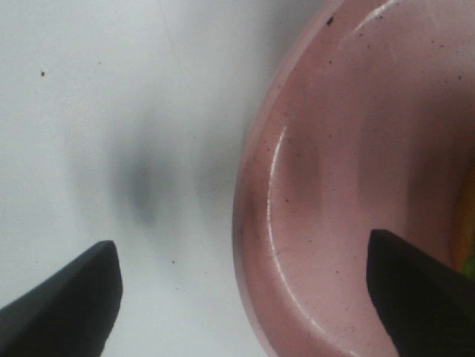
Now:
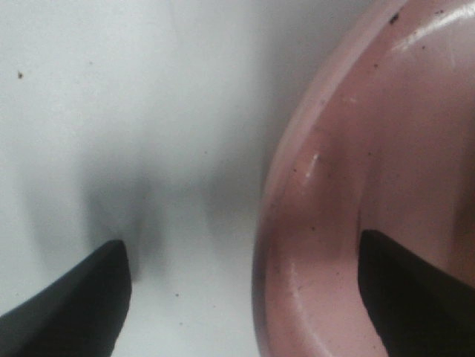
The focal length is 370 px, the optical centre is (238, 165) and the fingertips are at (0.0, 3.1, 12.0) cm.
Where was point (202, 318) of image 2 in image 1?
[195, 283]
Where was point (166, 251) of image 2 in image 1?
[163, 223]
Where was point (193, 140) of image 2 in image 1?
[184, 128]
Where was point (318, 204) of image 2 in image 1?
[288, 178]
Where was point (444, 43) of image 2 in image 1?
[385, 44]
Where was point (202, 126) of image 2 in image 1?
[191, 115]
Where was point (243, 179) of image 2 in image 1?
[226, 160]
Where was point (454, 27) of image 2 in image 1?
[392, 32]
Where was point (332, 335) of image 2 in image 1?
[309, 296]
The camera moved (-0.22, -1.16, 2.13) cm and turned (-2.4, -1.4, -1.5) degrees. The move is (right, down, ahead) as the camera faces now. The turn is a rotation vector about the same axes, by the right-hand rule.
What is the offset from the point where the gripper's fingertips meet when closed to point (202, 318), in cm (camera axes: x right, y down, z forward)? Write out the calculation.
Match in image 1: (195, 283)
Lens distortion: small
Corrected for the turn = (195, 283) rotated by (2.4, 1.4, 1.5) degrees = (202, 265)
Disparity in y = 265 - 318 = -53 px
Pixels from centre = 265 - 165 = 100 px
Depth = (focal length × move down - pixels from centre × move ahead) / disparity = (370 × (-1.16) - 100 × 2.13) / (-53) = (-429.2 - 213) / (-53) = -642.2 / (-53) = 12.1 cm
Right of the camera = (x - centre x) × depth / focal length = (202 - 238) × 12.1 / 370 = -1.2 cm
Down from the camera = (y - centre y) × depth / focal length = (318 - 165) × 12.1 / 370 = 5.0 cm
From the fingertips = (right, down, depth) - fingertips = (-1.2, 5.0, 12.1) - (0.0, 3.1, 12.0) = (-1.2, 1.9, 0.1) cm
Between the fingers? maybe
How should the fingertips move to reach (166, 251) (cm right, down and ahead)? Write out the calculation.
Match in image 1: (163, 223)
Lens distortion: small
Corrected for the turn = (163, 223) rotated by (2.4, 1.4, 1.5) degrees = (171, 205)
Disparity in y = 205 - 251 = -46 px
Pixels from centre = 205 - 165 = 40 px
Depth = (focal length × move down - pixels from centre × move ahead) / disparity = (370 × (-1.16) - 40 × 2.13) / (-46) = (-429.2 - 85.2) / (-46) = -514.4 / (-46) = 11.2 cm
Right of the camera = (x - centre x) × depth / focal length = (166 - 238) × 11.2 / 370 = -2.2 cm
Down from the camera = (y - centre y) × depth / focal length = (251 - 165) × 11.2 / 370 = 2.6 cm
From the fingertips = (right, down, depth) - fingertips = (-2.2, 2.6, 11.2) - (0.0, 3.1, 12.0) = (-2.2, -0.5, -0.8) cm
Between the fingers? maybe
